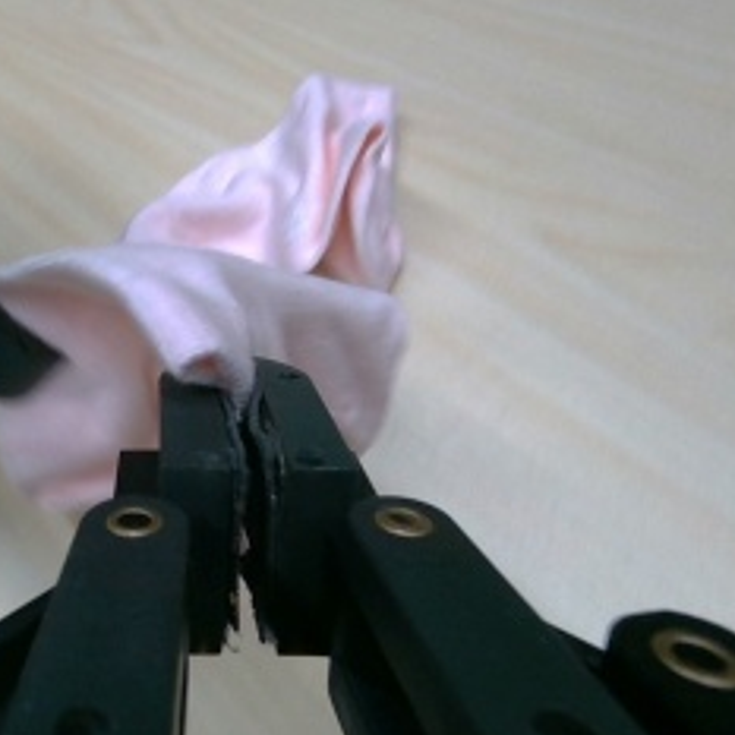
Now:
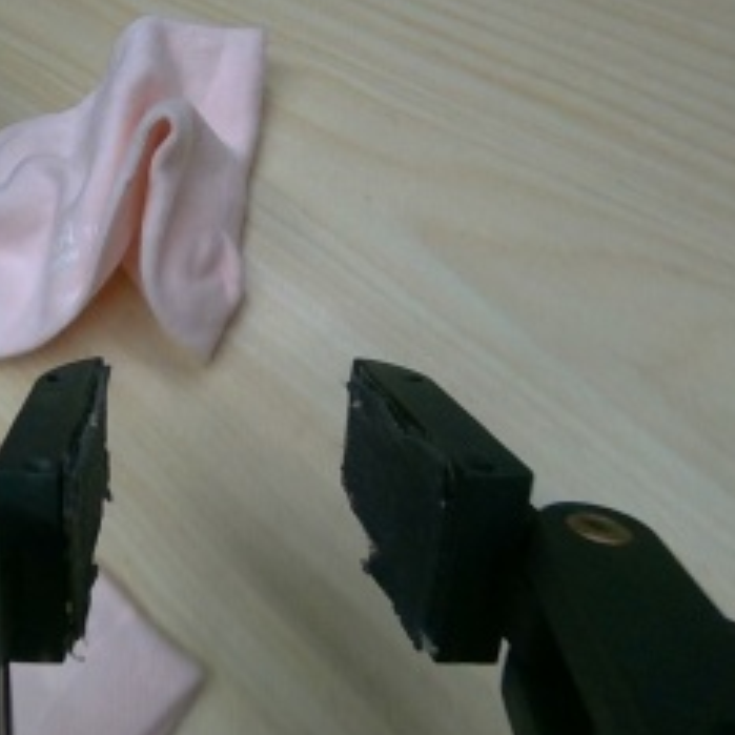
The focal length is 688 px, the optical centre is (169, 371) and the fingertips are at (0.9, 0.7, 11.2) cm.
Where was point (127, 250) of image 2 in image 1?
[338, 220]
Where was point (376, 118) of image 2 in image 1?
[484, 152]
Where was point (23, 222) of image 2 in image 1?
[247, 216]
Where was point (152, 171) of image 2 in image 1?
[364, 163]
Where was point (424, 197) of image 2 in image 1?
[532, 207]
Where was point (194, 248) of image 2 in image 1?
[380, 219]
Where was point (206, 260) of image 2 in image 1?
[384, 230]
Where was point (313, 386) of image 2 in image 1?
[468, 334]
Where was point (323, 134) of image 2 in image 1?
[444, 162]
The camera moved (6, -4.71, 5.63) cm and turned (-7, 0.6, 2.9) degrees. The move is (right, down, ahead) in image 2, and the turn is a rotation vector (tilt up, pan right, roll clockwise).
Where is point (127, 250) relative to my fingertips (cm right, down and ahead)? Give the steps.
In image 1: (338, 220)
Lens distortion: small
Corrected for the turn = (338, 220) rotated by (7, -0.6, -2.9) degrees = (326, 121)
Disparity in x = 326 - 127 = 199 px
Pixels from centre = 326 - 169 = 157 px
Depth = (focal length * move right - pixels from centre * move ahead) / disparity = (688 * 6 - 157 * 5.63) / 199 = (4128 - 883.91) / 199 = 3244.09 / 199 = 16.3 cm
Right of the camera = (x - centre x) * depth / focal length = (127 - 169) * 16.3 / 688 = -1.0 cm
Down from the camera = (y - centre y) * depth / focal length = (250 - 371) * 16.3 / 688 = -2.9 cm
From the fingertips = (right, down, depth) - fingertips = (-1.0, -2.9, 16.3) - (0.9, 0.7, 11.2) = (-1.9, -3.6, 5.1) cm
Between the fingers? no
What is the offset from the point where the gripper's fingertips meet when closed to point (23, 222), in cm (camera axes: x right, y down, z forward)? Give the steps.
In image 1: (247, 216)
Lens distortion: small
Corrected for the turn = (247, 216) rotated by (7, -0.6, -2.9) degrees = (232, 121)
Disparity in x = 232 - 23 = 209 px
Pixels from centre = 232 - 169 = 63 px
Depth = (focal length * move right - pixels from centre * move ahead) / disparity = (688 * 6 - 63 * 5.63) / 209 = (4128 - 354.69) / 209 = 3773.31 / 209 = 18.1 cm
Right of the camera = (x - centre x) * depth / focal length = (23 - 169) * 18.1 / 688 = -3.8 cm
Down from the camera = (y - centre y) * depth / focal length = (222 - 371) * 18.1 / 688 = -3.9 cm
From the fingertips = (right, down, depth) - fingertips = (-3.8, -3.9, 18.1) - (0.9, 0.7, 11.2) = (-4.7, -4.6, 6.9) cm
Between the fingers? no
